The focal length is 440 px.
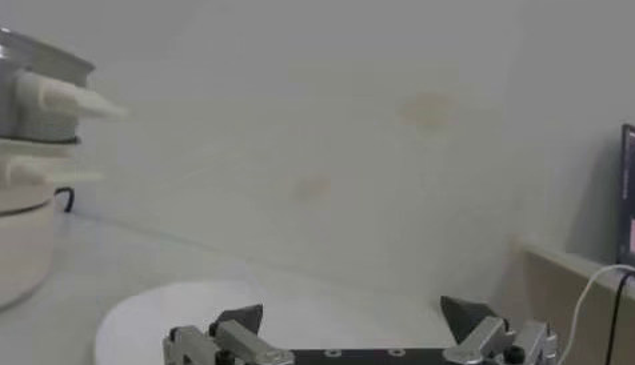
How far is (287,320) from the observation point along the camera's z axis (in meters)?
0.50

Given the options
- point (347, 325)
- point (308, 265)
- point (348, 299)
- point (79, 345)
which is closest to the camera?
point (79, 345)

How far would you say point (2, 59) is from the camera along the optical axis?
31.3 cm

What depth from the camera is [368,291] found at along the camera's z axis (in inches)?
29.67

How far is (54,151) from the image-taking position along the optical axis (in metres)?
0.36

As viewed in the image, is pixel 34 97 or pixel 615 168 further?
pixel 615 168

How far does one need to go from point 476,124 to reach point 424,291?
31.0cm

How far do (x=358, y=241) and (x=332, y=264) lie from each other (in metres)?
0.06

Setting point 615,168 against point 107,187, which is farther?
point 615,168

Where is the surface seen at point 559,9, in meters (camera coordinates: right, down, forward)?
(0.420, -0.299, 0.758)

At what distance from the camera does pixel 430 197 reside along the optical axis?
76.6 cm

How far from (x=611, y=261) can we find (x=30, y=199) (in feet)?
3.06

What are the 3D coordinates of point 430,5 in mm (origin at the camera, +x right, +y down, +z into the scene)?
(187, -290, 733)

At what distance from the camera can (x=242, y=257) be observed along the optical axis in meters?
0.73

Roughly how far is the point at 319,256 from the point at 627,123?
2.037 feet

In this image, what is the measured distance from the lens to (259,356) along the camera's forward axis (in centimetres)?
15.5

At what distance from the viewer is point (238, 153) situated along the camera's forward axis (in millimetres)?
722

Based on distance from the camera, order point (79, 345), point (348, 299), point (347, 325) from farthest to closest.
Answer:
point (348, 299) → point (347, 325) → point (79, 345)

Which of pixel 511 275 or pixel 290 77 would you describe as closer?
pixel 290 77

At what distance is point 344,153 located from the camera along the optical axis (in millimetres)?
741

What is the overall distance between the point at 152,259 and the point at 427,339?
39.8cm

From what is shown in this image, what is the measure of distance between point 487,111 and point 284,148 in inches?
14.09

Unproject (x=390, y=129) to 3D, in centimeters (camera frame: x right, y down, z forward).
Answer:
(12.4, -8.8, 74.6)
